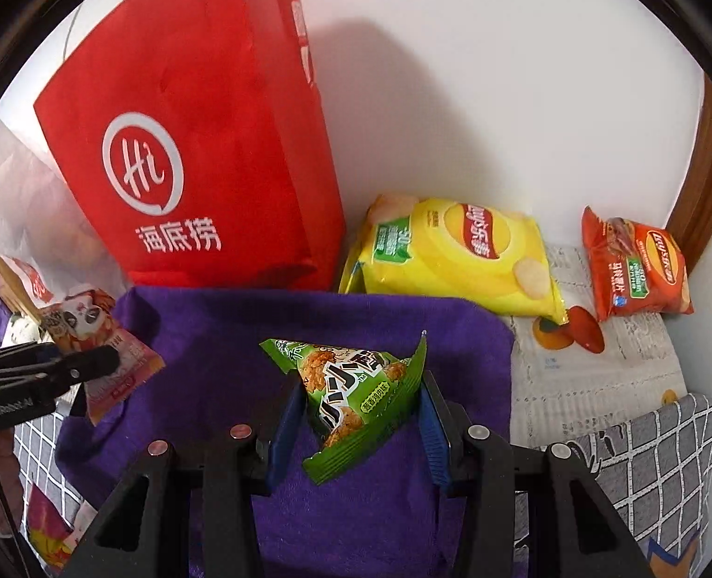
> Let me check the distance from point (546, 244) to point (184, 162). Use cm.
Close to 35.2 cm.
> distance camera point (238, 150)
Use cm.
13.1 cm or so.
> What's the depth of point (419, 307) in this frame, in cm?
Roughly 19.1 cm.
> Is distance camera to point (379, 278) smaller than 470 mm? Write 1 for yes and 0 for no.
1
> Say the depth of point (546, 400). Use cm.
16.1 cm, roughly.
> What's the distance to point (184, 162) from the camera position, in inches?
Around 5.4 in.
